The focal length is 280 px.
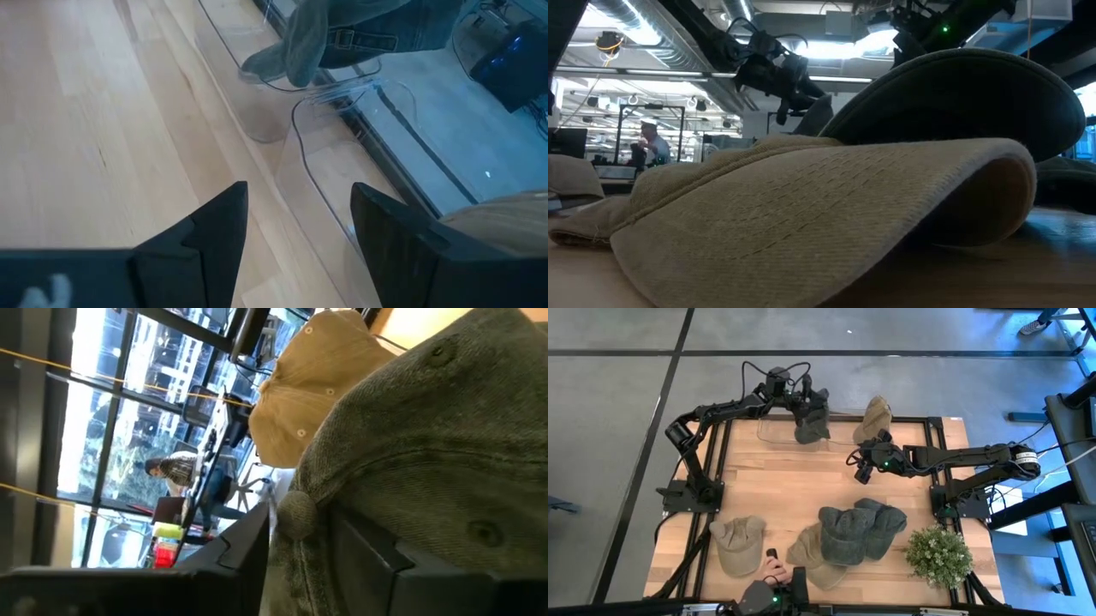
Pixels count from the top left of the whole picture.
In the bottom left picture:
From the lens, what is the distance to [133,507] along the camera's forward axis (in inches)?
139.91

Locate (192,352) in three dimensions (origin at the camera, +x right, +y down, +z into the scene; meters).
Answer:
(-0.909, -1.210, 2.981)

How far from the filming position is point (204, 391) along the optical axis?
3095 mm

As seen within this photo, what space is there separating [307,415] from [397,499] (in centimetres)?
18.7

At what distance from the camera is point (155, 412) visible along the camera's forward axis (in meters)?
3.162

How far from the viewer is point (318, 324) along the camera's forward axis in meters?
0.276

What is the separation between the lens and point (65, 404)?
9.364 ft

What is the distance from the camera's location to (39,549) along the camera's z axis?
347.7 cm

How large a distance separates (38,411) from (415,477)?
3.649 m

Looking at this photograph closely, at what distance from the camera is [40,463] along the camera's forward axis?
3046 millimetres

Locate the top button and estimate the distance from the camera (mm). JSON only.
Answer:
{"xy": [295, 517], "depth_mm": 98}

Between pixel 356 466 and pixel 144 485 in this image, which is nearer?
pixel 356 466

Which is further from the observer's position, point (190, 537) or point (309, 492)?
point (190, 537)

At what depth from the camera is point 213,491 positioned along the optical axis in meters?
2.679

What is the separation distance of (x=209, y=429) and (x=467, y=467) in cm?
220.9

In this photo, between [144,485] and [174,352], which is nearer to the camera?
[174,352]

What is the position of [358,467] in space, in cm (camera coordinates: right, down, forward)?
(3.0, 0.1, 10.0)

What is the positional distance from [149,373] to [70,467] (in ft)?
4.784
